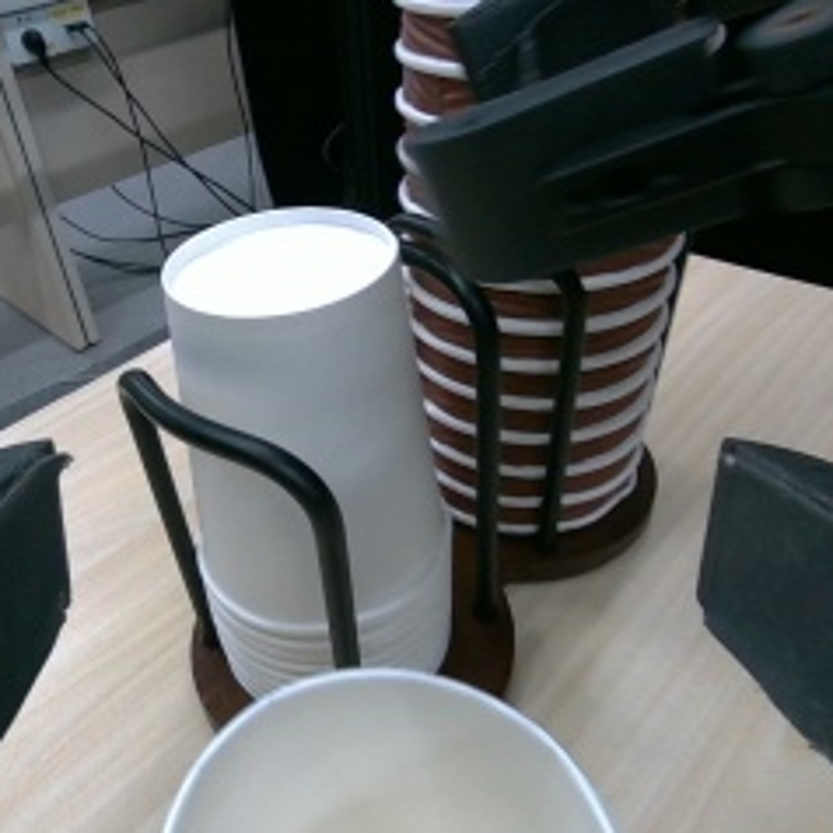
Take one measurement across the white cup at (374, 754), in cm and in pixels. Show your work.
Real span: about 6.4 cm
Endpoints: (204, 754), (565, 754)
Apparent span = 565 - 204 = 361 px
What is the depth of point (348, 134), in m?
1.281
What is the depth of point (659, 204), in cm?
8.5
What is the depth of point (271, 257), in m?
0.171
